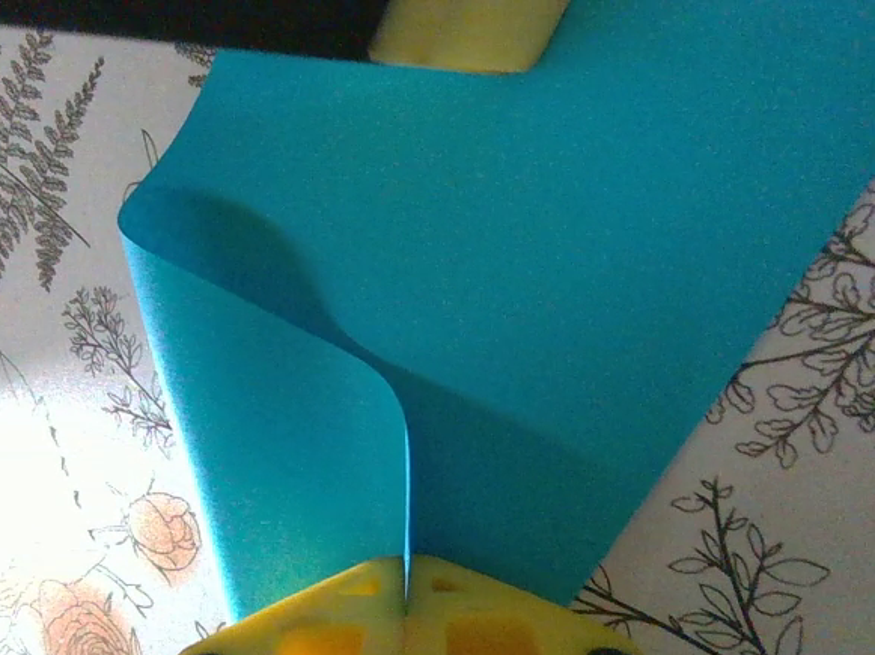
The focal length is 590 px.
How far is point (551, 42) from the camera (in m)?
0.08
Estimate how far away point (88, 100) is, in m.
0.12
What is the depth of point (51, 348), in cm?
12.8
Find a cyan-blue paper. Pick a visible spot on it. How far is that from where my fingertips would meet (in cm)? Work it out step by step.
Where the fingertips would meet: pixel (404, 584), depth ≈ 9.3 cm
Cyan-blue paper: pixel (464, 297), depth ≈ 8.6 cm
Forward = object depth − fingertip depth = 8.6 − 9.3 = -0.7 cm
Right of the fingertips ≈ 0.9 cm
Down from the fingertips ≈ -4.5 cm
Distance = √(forward² + right² + down²) = √((-0.7)² + 0.9² + (-4.5)²) = 4.6 cm
